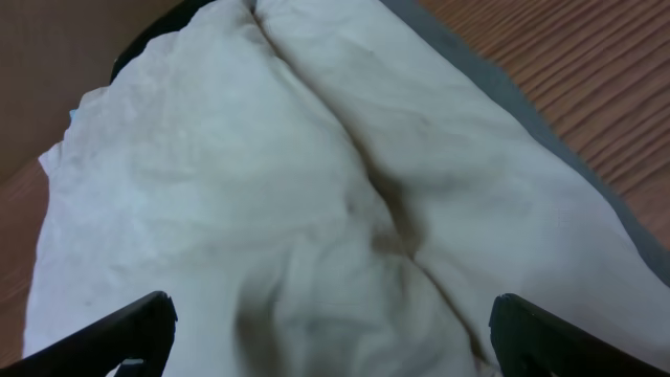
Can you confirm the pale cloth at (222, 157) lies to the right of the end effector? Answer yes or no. No.
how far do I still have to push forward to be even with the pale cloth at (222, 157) Roughly 0.085 metres ahead of the tips.
